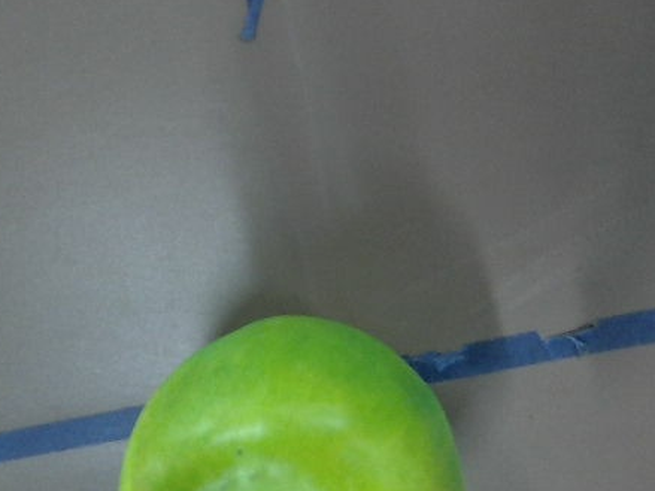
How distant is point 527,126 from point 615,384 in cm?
7.7

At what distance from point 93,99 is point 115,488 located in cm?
11.9

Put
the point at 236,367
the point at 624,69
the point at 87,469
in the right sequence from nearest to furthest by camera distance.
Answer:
the point at 236,367
the point at 624,69
the point at 87,469

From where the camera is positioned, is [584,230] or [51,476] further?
[51,476]

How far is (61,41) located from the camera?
0.18 meters

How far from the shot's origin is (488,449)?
20.4cm

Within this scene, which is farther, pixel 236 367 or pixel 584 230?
pixel 584 230

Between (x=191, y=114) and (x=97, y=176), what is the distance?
0.03 metres

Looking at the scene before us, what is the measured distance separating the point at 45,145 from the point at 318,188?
77 millimetres

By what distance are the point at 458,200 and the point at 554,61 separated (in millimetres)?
42

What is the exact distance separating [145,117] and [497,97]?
93 mm

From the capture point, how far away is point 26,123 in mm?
190

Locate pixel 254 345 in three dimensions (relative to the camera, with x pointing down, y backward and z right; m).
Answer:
(0.023, -0.158, -0.017)

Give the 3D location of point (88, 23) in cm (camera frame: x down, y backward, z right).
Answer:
(-5.9, -18.4, -6.3)

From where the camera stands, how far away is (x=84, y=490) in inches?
8.40

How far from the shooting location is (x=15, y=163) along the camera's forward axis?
0.631 ft

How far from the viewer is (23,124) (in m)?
0.19

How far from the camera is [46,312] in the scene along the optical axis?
20.1 cm

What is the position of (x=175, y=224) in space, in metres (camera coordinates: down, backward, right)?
(-0.006, -0.194, -0.043)

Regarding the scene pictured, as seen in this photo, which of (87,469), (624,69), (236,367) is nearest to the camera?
(236,367)

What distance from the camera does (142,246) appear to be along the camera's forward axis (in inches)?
7.71

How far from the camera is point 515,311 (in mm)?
195

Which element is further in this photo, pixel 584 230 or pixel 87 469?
pixel 87 469
